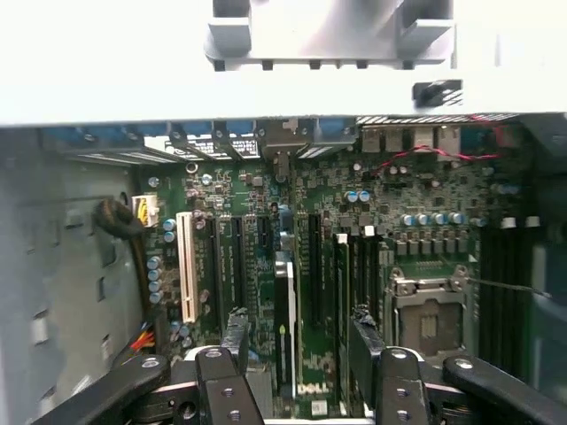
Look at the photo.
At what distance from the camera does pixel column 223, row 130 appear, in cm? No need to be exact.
That's 17 cm.
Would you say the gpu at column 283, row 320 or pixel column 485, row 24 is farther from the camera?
Farther: pixel column 485, row 24
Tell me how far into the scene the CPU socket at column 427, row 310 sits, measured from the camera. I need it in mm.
I'd say 291 mm.
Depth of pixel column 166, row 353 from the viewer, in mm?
Depth: 277 mm.
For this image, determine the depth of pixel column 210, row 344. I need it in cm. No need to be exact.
About 29 cm from the camera.
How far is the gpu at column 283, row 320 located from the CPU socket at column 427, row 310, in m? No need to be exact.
About 0.15 m apart.
